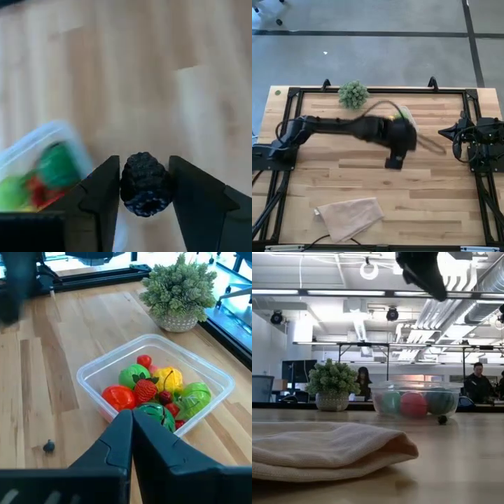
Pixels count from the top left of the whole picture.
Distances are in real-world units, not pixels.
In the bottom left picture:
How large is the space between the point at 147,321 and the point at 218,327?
6.22 inches

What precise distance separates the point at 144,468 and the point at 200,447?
28.0 centimetres

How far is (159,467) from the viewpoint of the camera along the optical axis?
0.064m

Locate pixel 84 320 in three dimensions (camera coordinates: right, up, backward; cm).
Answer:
(-10.3, 14.0, -58.0)

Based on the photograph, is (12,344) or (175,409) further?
(12,344)

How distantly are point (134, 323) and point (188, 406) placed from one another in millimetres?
297

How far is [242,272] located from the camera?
11.239ft

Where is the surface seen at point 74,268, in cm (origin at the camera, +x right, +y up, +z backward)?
(-17.6, 37.3, -80.4)

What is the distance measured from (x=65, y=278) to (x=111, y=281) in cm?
14.5

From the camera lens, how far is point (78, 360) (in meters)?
0.466

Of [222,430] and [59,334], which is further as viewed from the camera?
[59,334]

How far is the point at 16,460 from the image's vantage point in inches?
12.20

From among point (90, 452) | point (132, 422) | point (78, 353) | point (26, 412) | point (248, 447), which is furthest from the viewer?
point (78, 353)

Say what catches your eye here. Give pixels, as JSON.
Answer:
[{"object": "clear tupperware", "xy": [154, 388]}]

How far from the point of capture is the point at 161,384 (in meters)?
0.374

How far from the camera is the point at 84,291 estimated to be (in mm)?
703

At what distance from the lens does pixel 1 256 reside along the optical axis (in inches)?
7.54

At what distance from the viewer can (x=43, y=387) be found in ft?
1.343
